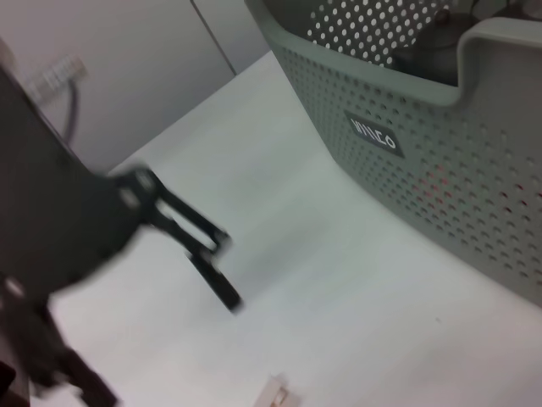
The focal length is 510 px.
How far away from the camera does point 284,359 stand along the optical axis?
359 mm

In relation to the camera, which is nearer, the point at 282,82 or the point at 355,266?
the point at 355,266

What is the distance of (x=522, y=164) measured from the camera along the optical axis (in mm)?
211

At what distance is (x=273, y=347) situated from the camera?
1.218ft

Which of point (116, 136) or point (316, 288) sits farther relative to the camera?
point (116, 136)

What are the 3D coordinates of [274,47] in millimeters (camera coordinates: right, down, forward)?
(-1, -119, 385)

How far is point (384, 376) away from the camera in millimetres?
317

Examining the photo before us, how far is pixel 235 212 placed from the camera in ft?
1.671

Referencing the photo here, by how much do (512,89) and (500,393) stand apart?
175 millimetres

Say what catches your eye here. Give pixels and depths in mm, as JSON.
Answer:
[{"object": "small black label", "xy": [373, 133], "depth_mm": 315}]

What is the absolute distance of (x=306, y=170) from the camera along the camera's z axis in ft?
1.638

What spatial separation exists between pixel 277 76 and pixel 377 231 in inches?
13.34

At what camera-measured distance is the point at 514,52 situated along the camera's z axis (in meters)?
0.167

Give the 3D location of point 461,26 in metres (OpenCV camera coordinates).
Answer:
(0.157, -0.152, 0.440)

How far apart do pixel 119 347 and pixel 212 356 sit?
0.106m

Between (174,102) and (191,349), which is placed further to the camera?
(174,102)

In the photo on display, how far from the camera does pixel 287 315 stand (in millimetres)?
385

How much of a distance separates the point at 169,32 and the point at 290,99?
0.273 metres
